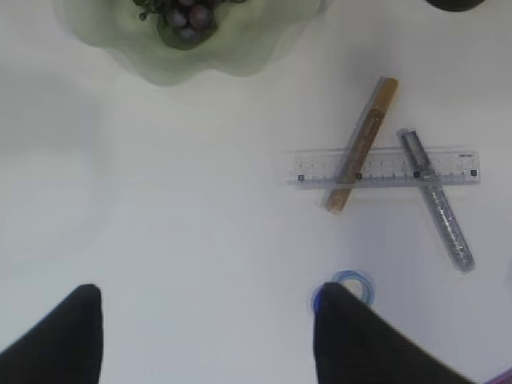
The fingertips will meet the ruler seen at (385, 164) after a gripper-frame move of 159mm to the right, 59mm down and 306mm forward.
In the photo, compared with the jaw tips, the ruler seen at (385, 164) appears higher.
